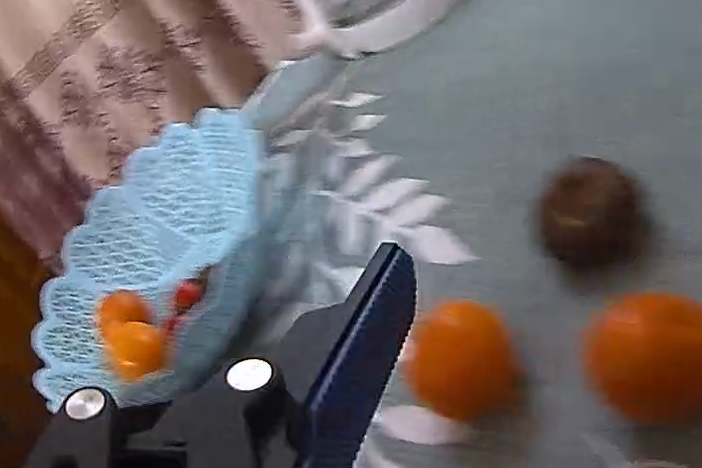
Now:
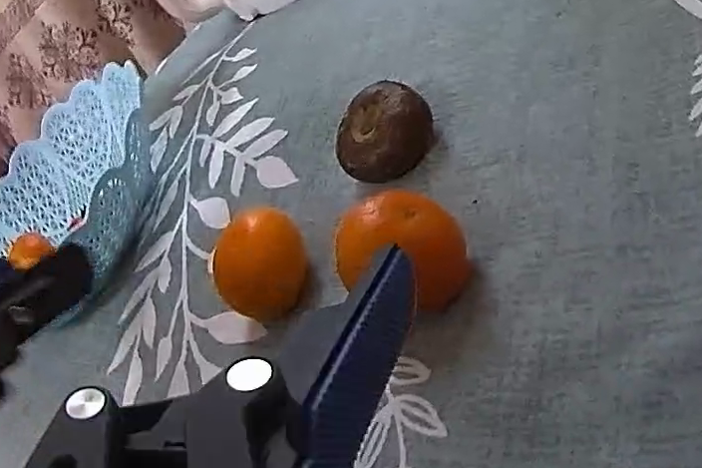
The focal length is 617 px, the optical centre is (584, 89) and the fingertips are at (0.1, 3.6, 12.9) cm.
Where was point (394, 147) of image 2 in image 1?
[611, 233]
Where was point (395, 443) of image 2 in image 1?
out of view
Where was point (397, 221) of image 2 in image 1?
[666, 328]
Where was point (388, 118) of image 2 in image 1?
[602, 201]
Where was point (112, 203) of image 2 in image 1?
[235, 274]
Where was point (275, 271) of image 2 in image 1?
[484, 374]
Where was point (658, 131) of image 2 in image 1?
out of view
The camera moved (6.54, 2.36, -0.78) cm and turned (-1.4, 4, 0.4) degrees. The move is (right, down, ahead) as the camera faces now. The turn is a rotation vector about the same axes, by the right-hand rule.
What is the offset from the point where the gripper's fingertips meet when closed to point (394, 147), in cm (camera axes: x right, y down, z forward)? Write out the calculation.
Match in image 1: (611, 233)
Lens distortion: small
With the camera's turn undone = (611, 233) rotated by (1.4, -4, -0.4) degrees = (569, 217)
Disparity in x = 569 − 394 = 175 px
Pixels from centre = 569 − 584 = -15 px
Depth = (focal length × move right − pixels from centre × move ahead) ÷ disparity = (617 × 6.54 − (-15) × (-0.78)) ÷ 175 = (4035.18 − 11.7) ÷ 175 = 4023.48 ÷ 175 = 23.0 cm
Right of the camera ≈ -7.3 cm
Down from the camera ≈ 2.2 cm
Offset = (right, down, depth) − fingertips = (-7.3, 2.2, 23.0) − (0.1, 3.6, 12.9) = (-7.4, -1.4, 10.1) cm
Between the fingers? no
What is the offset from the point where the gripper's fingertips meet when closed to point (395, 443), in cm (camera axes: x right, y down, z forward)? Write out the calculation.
Match in image 1: out of view, so can't triangulate
Depth ≈ 14.4 cm
Right of the camera ≈ -5.2 cm
Down from the camera ≈ 9.8 cm
Offset = (right, down, depth) − fingertips = (-5.2, 9.8, 14.4) − (0.1, 3.6, 12.9) = (-5.3, 6.2, 1.5) cm
Between the fingers? no
